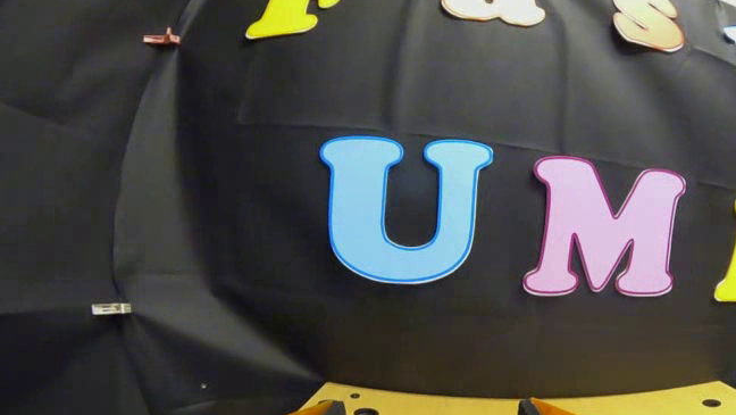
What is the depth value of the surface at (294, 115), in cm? 73.5 cm.
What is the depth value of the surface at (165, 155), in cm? 80.0 cm.
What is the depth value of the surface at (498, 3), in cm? 62.5 cm.
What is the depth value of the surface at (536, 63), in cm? 60.6 cm.
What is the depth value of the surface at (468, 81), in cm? 64.2 cm.
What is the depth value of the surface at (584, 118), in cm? 58.9 cm.
